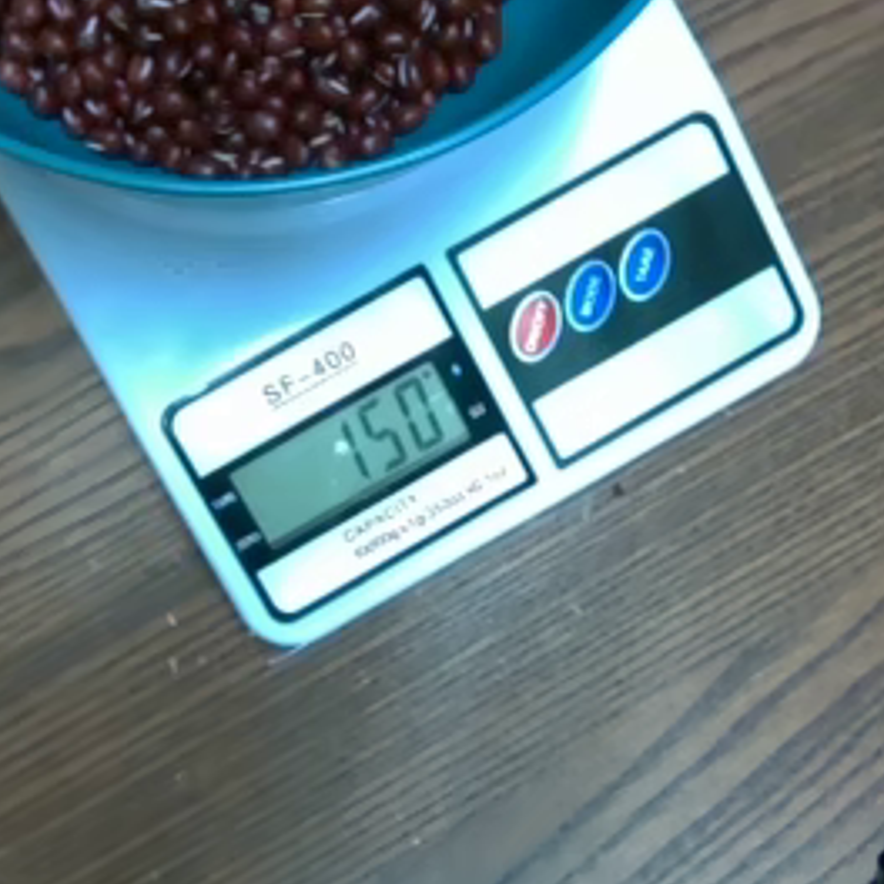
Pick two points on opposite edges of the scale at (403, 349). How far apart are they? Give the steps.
Actual size ≈ 15.1 cm
Edge pixels: (124, 407), (716, 79)
Size in the image = sqrt((716 - 124)^2 + (407 - 79)^2) = 677 px
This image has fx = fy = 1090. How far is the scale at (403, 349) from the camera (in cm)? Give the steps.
Distance = focal length * actual size / size in the image = 1090 * 15.1 / 677 = 24.3 cm
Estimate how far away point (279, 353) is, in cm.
23.9
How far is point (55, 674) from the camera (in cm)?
25.8
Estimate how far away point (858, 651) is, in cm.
26.8
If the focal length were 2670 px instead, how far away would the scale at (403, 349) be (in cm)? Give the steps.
Distance = focal length * actual size / size in the image = 2670 * 15.1 / 677 = 59.6 cm
